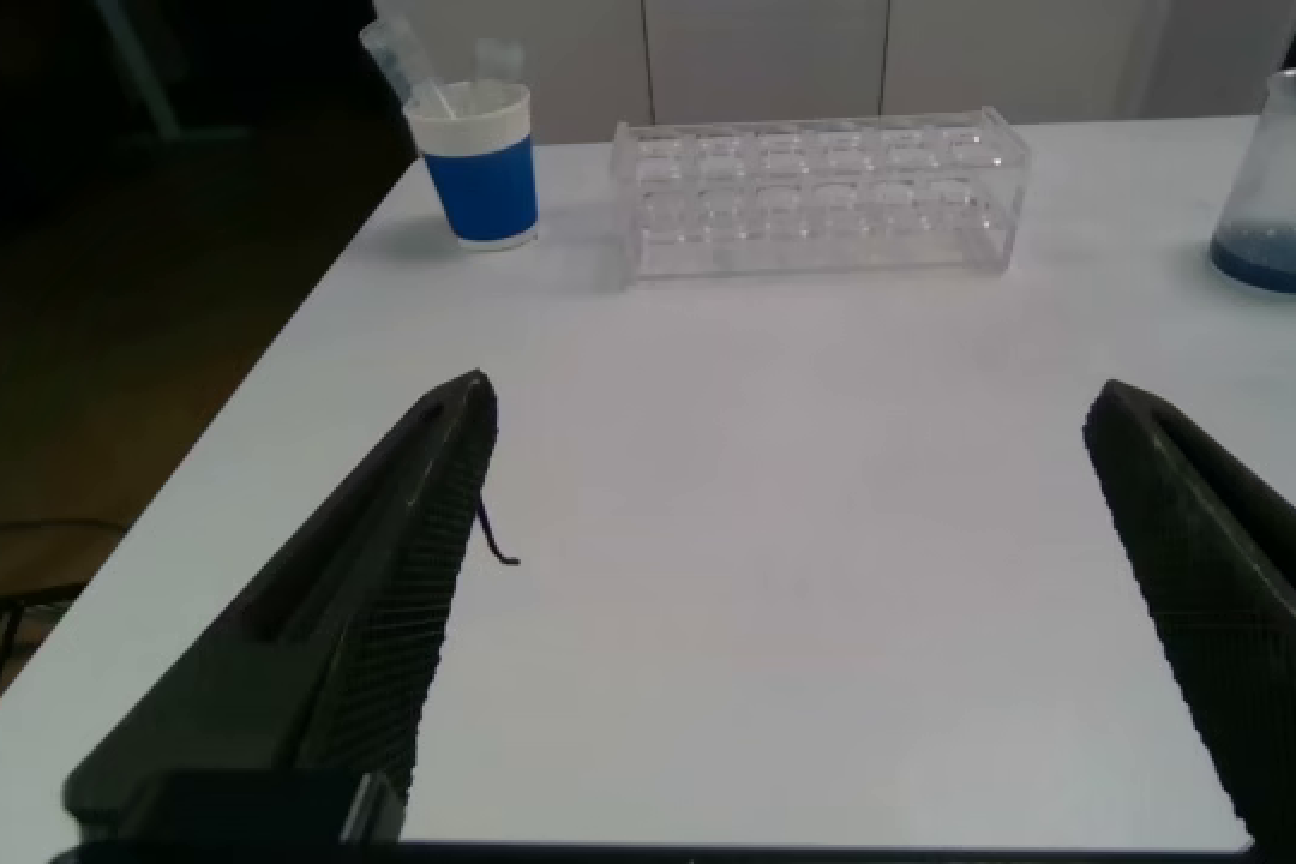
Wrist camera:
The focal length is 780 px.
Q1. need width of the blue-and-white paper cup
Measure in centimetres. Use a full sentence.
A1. The real width of the blue-and-white paper cup is roughly 6.6 centimetres.

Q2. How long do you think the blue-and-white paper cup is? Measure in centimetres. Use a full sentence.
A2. The longest side of the blue-and-white paper cup is approximately 10.6 centimetres.

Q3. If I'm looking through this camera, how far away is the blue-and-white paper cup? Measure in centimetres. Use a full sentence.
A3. Measured from the camera, the blue-and-white paper cup is 47.2 centimetres away.

